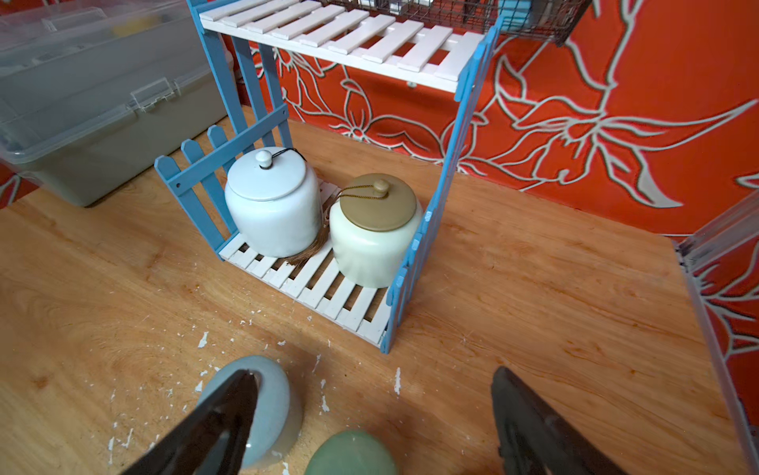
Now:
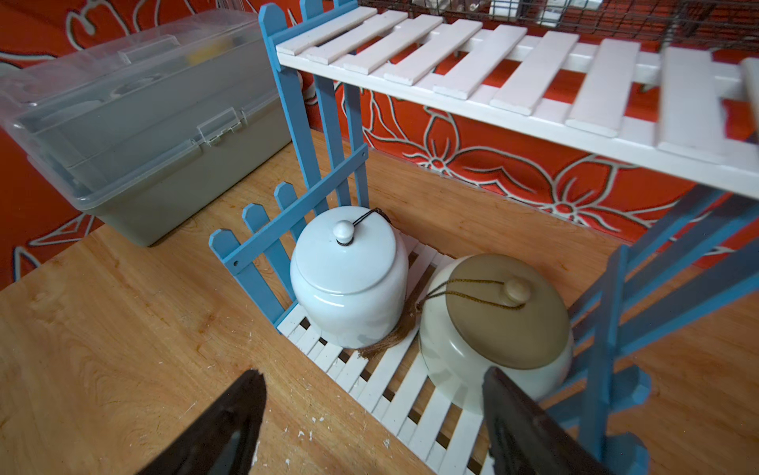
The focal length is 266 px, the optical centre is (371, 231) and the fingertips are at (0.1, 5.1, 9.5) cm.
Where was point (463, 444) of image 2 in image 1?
[362, 306]
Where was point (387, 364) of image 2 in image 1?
[309, 267]
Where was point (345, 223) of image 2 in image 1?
[265, 151]
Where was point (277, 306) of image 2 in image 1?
[219, 236]
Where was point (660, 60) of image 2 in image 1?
[460, 38]
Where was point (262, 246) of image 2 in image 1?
[200, 176]
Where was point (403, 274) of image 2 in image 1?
[314, 190]
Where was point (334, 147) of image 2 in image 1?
[258, 106]
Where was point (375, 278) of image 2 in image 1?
[290, 187]
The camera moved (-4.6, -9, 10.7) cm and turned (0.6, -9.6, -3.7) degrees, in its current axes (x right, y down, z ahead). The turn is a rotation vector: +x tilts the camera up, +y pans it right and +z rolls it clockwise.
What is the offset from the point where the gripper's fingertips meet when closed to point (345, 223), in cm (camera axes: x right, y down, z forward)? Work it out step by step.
Match in image 1: (265, 151)
Lens distortion: small, but non-square pixels can throw off triangulation
Estimated depth: about 24.8 cm
Right of the camera = (x - centre x) * depth / focal length = (345 - 371) * 24.8 / 266 = -2.4 cm
Down from the camera = (y - centre y) * depth / focal length = (223 - 231) * 24.8 / 266 = -0.7 cm
From the fingertips = (right, down, depth) - fingertips = (-2.4, -0.7, 24.8) - (0.1, 5.1, 9.5) = (-2.5, -5.8, 15.3) cm
Between the fingers? no
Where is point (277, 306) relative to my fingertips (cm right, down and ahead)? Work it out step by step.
Match in image 1: (219, 236)
Lens distortion: small
Corrected for the turn = (219, 236) rotated by (-0.6, 9.6, 3.7) degrees = (273, 231)
Disparity in y = 231 - 306 = -75 px
Pixels from centre = 231 - 231 = 0 px
Depth = (focal length * move down - pixels from centre * move ahead) / disparity = (266 * (-9) - 0 * 10.7) / (-75) = (-2394 - 0) / (-75) = -2394 / (-75) = 31.9 cm
Right of the camera: about -11.3 cm
Down from the camera: about 8.3 cm
From the fingertips = (right, down, depth) - fingertips = (-11.3, 8.3, 31.9) - (0.1, 5.1, 9.5) = (-11.4, 3.2, 22.4) cm
Between the fingers? no
